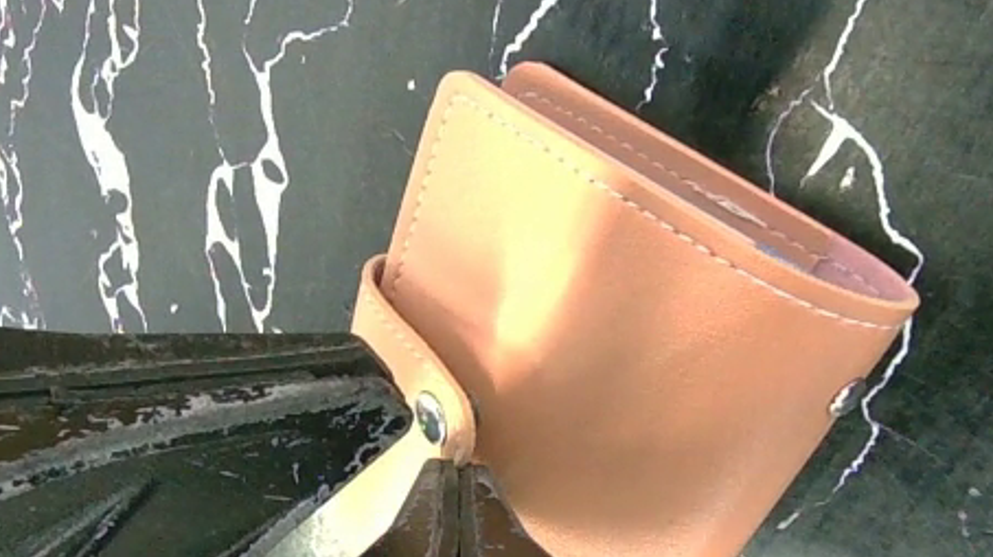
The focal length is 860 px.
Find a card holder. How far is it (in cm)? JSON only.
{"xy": [630, 334], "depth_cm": 12.4}
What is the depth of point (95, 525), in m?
0.104
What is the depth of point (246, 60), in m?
0.180
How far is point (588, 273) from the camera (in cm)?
12.5
